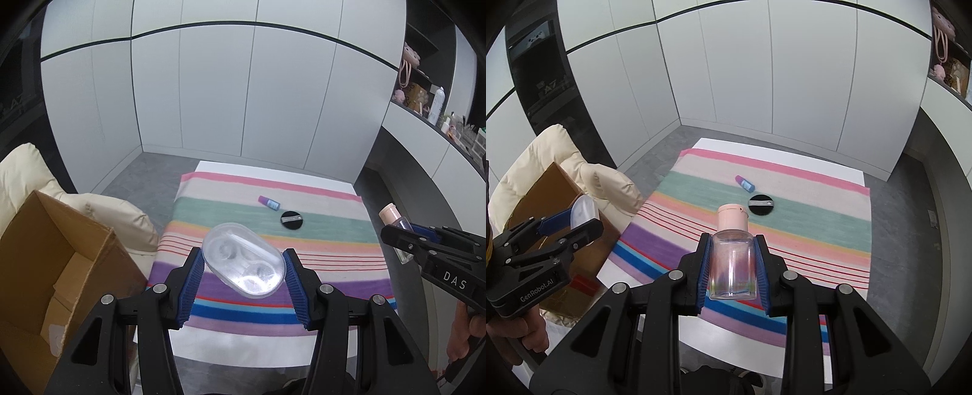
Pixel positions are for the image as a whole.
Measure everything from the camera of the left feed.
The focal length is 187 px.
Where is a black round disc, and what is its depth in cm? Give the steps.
Location: (292, 220)
Edges: (280, 216), (302, 223)
Apparent span = sqrt((302 - 280)**2 + (223 - 216)**2) = 23 px
Physical span ~ 5.6 cm
Distance = focal length * physical span / apparent span = 187 * 5.6 / 23 = 45.5 cm
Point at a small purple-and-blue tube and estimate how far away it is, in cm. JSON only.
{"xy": [269, 203], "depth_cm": 46.4}
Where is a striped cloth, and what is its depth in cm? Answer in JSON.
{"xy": [334, 243], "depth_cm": 40.7}
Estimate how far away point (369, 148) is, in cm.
102.6
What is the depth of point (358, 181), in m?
1.45
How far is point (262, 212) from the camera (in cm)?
45.9
